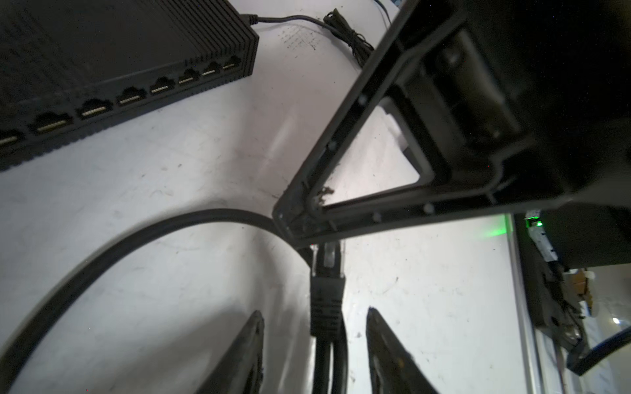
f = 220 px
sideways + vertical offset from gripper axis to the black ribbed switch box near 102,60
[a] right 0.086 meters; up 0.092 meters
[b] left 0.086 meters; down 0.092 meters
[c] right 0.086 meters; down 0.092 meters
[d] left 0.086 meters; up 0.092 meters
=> d
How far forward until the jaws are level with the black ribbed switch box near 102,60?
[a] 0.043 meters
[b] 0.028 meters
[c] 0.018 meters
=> a
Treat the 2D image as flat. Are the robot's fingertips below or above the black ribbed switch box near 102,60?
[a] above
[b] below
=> b
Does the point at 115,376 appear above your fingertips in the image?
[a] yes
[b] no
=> b
